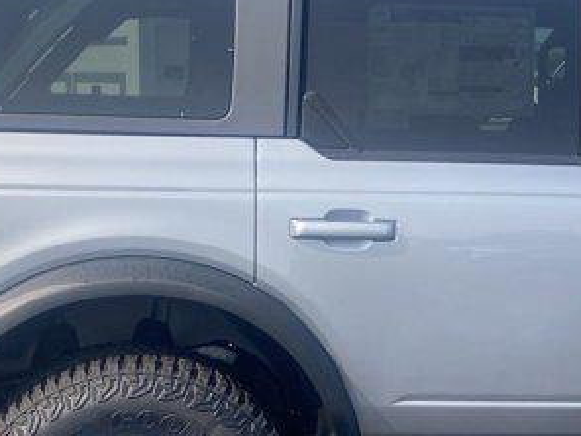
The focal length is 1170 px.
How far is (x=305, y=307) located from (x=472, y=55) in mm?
896

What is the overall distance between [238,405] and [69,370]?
0.50 m

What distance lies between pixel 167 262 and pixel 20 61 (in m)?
0.71

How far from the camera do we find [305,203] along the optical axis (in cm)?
328

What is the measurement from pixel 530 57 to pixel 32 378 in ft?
5.72

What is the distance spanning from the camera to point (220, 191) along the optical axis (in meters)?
3.26

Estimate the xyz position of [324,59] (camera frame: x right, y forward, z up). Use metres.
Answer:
(0.10, 3.43, 0.45)

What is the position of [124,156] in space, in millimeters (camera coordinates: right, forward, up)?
(-462, 3255, 172)

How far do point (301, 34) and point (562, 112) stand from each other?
2.65 ft

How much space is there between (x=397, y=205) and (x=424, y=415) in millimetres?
628

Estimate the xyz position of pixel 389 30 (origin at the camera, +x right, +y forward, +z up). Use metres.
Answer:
(0.29, 3.47, 0.54)

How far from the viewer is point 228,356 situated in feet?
12.1

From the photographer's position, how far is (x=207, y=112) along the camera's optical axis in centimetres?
335

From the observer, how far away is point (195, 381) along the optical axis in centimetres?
327

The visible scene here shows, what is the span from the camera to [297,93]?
3.38 meters

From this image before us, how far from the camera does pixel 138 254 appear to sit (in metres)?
3.25

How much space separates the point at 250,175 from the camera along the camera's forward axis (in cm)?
329

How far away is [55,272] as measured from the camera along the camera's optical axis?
322cm
